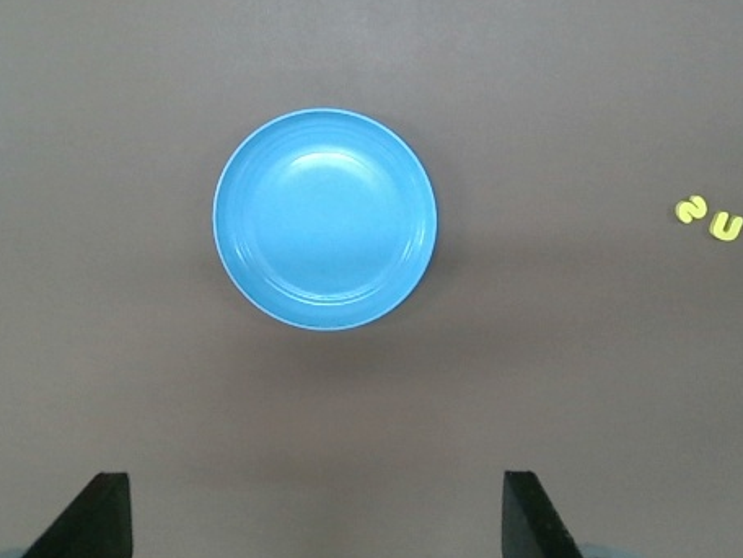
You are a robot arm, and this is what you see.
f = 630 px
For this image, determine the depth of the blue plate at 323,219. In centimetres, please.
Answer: Estimated at 57.2 cm.
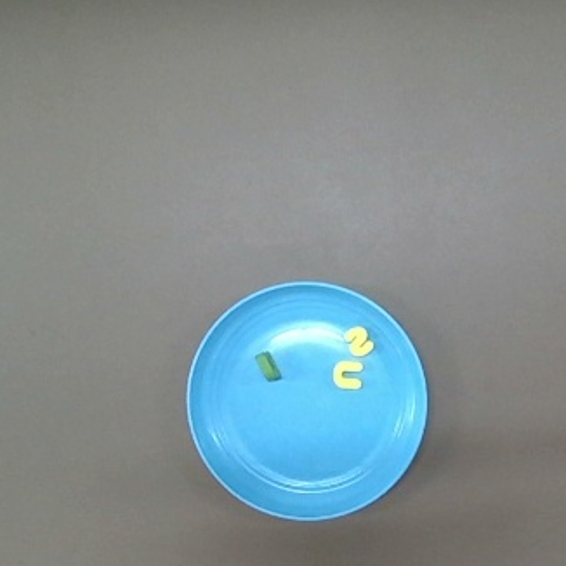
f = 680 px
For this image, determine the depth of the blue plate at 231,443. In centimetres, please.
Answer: Estimated at 56.5 cm.
